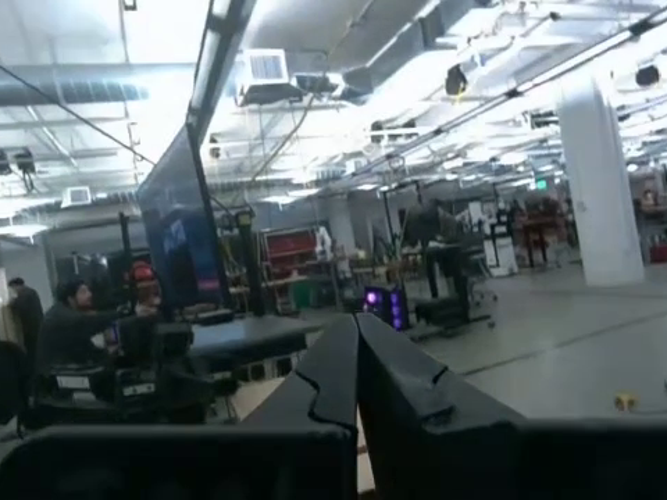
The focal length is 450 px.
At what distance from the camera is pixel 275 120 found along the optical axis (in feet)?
16.30

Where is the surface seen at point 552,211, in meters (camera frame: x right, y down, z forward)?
(2.776, -0.487, 5.882)

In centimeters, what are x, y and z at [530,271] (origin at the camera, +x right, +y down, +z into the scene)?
(258.2, 28.4, 608.4)

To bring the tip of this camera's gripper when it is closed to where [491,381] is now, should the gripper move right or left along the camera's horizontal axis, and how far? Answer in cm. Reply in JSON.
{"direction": "right", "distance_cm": 112.9}

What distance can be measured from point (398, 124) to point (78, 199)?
3495 millimetres

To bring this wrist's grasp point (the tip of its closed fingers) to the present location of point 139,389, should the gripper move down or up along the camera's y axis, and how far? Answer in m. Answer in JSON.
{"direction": "down", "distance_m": 0.173}

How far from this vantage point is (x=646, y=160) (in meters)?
5.44

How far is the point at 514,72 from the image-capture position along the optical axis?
16.113 feet

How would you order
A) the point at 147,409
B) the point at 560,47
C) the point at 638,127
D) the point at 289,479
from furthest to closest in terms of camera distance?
the point at 638,127, the point at 560,47, the point at 147,409, the point at 289,479

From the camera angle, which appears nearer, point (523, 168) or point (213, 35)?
point (213, 35)

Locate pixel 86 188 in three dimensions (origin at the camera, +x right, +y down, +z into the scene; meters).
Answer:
(-2.355, -0.591, 4.156)

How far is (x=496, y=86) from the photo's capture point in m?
5.02

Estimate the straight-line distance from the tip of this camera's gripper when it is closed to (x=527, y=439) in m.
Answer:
0.07

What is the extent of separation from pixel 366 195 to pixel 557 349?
8.380ft

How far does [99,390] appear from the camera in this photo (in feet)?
2.40

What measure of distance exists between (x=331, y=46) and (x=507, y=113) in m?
2.70

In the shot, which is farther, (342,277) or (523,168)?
(523,168)

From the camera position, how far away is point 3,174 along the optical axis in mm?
3866

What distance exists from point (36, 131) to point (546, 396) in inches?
181.35

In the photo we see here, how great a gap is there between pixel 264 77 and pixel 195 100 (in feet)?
2.00

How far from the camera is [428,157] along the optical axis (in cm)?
547.7

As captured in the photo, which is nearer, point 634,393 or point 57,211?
point 634,393

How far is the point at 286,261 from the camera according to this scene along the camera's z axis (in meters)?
5.04

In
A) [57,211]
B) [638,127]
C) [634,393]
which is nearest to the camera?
[634,393]

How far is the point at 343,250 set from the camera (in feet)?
16.87

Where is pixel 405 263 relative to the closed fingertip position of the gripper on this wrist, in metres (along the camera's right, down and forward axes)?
(0.764, 0.124, 4.850)

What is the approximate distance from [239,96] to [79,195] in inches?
71.31
